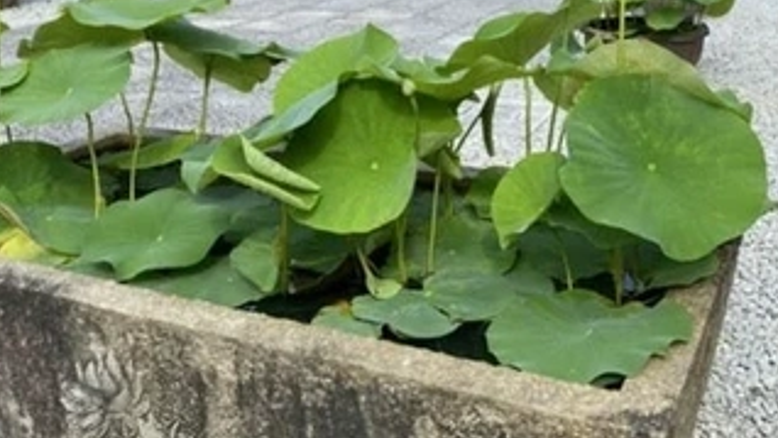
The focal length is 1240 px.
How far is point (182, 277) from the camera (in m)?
2.117
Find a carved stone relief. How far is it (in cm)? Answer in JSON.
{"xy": [145, 434], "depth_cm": 199.2}
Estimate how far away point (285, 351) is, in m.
1.873
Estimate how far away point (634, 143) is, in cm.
199.3
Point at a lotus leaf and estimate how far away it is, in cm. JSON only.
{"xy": [583, 336], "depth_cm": 191.1}
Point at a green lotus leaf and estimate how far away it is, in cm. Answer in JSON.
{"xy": [664, 165], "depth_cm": 198.5}
